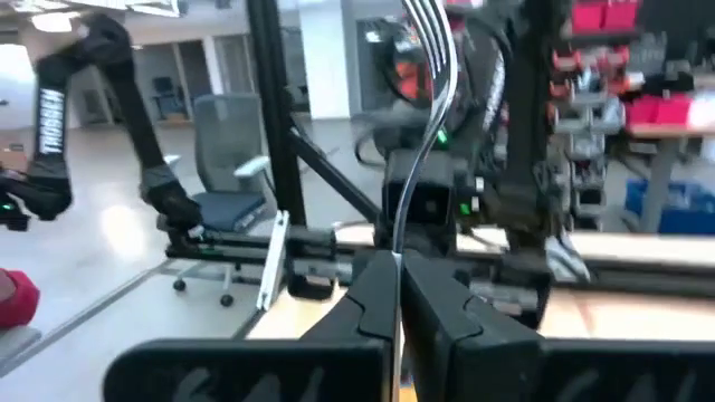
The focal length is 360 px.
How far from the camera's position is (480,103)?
358 mm

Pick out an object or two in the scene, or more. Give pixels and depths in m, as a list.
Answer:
- office chair (229, 158): 2.252 m

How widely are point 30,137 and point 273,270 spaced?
378 millimetres

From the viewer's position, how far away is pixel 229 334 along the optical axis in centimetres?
176.6

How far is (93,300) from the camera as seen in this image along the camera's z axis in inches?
84.54

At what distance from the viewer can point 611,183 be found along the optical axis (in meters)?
2.902

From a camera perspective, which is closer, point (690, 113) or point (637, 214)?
point (690, 113)

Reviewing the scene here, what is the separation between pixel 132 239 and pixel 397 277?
3.461m

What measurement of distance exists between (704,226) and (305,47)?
14.844 ft

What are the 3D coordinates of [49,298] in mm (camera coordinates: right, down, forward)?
(-1928, 594, 2218)

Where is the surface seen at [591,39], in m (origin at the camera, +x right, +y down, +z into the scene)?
(1.104, -0.777, 1.688)

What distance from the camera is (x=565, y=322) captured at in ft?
1.463

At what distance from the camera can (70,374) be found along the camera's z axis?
1.605 metres

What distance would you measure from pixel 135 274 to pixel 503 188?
2.646 metres

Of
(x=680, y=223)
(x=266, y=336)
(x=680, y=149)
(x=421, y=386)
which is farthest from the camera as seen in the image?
(x=680, y=149)

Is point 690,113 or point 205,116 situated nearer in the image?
point 690,113

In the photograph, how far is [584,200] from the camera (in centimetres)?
199.3

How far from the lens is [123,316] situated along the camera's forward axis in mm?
1979
